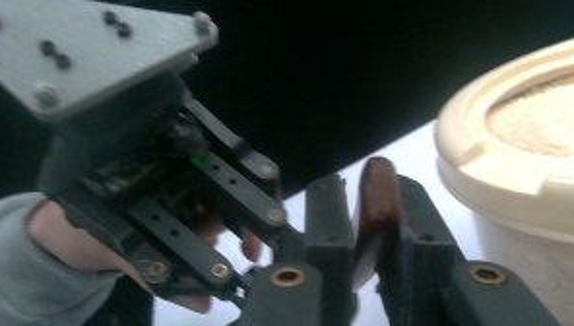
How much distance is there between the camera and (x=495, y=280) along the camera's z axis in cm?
6.4

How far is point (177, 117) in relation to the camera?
7.49 inches

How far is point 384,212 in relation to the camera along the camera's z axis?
8.5 cm

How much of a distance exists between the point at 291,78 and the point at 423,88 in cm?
46.6

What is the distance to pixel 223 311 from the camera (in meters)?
0.40

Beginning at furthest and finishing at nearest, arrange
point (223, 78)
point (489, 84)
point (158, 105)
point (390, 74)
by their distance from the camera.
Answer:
point (390, 74), point (223, 78), point (489, 84), point (158, 105)

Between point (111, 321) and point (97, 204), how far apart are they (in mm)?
314

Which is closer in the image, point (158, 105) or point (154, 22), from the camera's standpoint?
point (154, 22)

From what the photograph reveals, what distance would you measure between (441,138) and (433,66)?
4.131ft

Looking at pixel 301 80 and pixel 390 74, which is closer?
pixel 301 80

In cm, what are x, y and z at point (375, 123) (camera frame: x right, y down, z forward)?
(28.5, -12.7, 134.2)

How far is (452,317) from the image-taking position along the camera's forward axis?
66 mm

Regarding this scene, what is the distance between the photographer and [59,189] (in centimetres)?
17.0

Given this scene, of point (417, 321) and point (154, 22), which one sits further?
point (154, 22)

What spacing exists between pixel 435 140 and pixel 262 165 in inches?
3.68

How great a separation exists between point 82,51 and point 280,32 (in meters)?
1.06

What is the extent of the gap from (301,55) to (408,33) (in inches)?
14.31

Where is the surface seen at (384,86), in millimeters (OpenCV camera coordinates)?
(310, -240, 1318)

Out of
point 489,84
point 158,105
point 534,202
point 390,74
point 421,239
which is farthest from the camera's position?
point 390,74

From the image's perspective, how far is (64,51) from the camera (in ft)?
0.47

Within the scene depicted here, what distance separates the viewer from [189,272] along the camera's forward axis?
0.16 m

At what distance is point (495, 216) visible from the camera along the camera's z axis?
0.528 feet

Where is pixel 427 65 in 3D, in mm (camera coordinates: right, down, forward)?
(458, -318, 1351)
